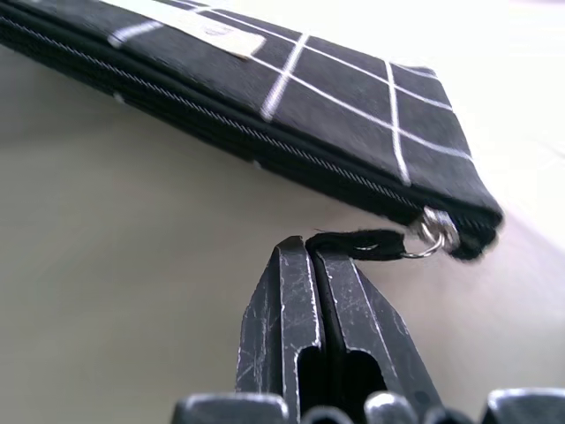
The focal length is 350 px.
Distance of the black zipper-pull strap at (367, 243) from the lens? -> 95 mm or so.
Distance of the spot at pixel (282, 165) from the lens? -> 90 mm or so.
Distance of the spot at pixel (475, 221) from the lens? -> 90 mm or so.
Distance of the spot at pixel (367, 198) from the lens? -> 89 mm or so.
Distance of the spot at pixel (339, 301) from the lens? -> 65 mm or so.
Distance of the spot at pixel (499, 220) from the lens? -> 90 mm or so.
